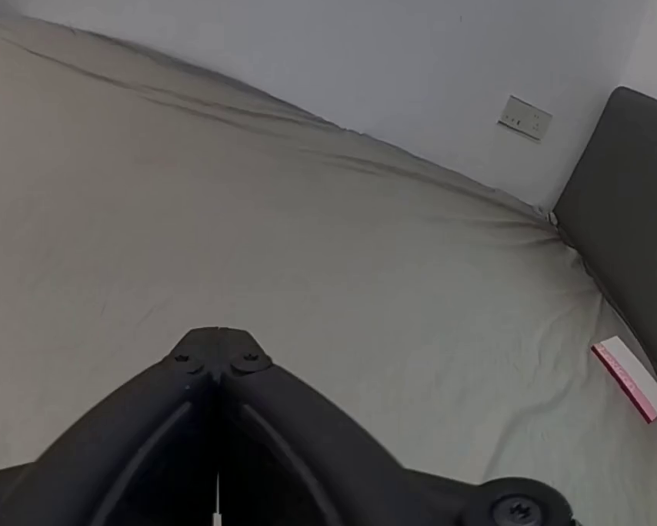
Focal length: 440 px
How far does the point at 358,172 sit from the point at 0,115? [centimetres] Format: JSON
Answer: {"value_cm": 81.0}
I'd like the distance from the camera to the point at 358,172. [centimetres] Format: JSON
Answer: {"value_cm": 105.8}
Check whether the distance from the camera to the point at 547,5 exceeds 50 centimetres. Format: JSON
Answer: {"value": true}
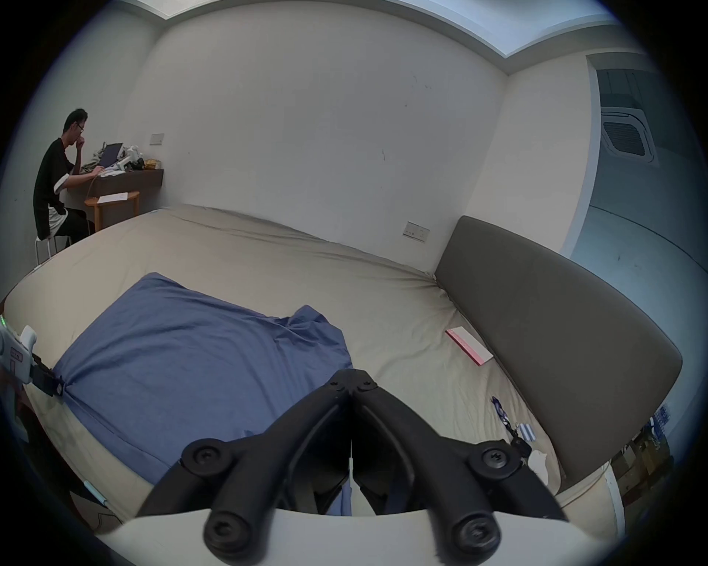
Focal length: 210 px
How far does the point at 255,303 sit from the point at 431,143? [centimetres] Format: JSON
Answer: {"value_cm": 136.9}
I'd like the distance from the camera to the point at 255,303. [centimetres] Format: JSON
Answer: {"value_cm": 58.7}
Check whether the distance from the camera to the point at 433,331 exceeds 41 centimetres. Format: JSON
Answer: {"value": true}
